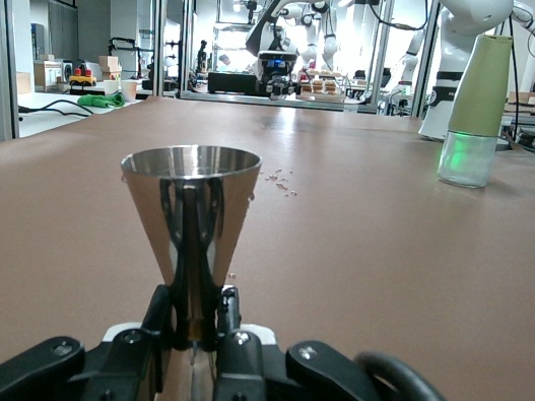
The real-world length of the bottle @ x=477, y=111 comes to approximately 23.0 centimetres.
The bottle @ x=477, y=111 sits 60.2 centimetres from the camera.
